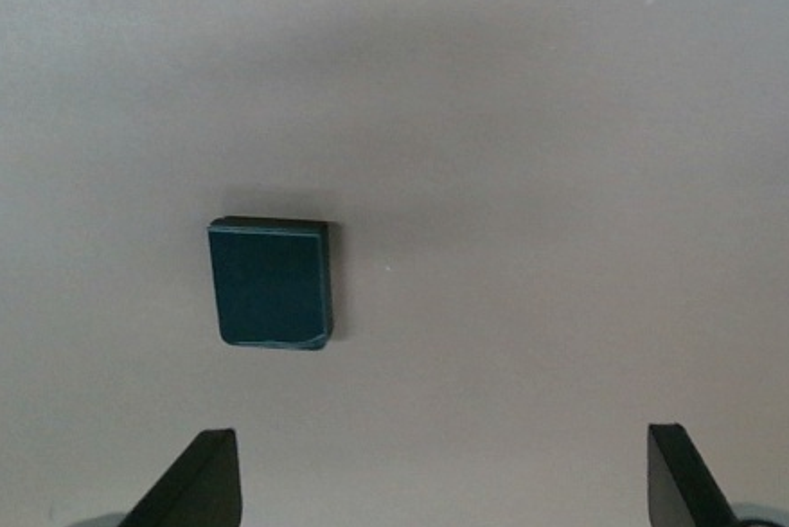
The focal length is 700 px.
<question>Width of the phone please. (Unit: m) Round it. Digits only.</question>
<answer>0.07</answer>
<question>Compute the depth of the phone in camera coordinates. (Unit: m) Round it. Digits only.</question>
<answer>0.43</answer>
